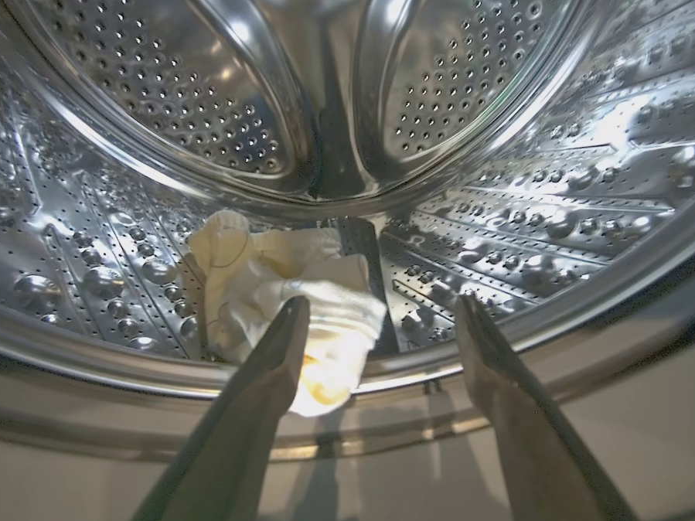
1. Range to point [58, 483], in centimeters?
14.5 centimeters.
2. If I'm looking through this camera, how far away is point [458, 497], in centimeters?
13.8 centimeters.
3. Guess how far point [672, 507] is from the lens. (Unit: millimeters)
92 millimeters.
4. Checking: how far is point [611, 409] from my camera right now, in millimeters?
113 millimeters.
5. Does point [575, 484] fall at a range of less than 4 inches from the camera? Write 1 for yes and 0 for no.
1
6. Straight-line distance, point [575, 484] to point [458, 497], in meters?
0.102 meters.
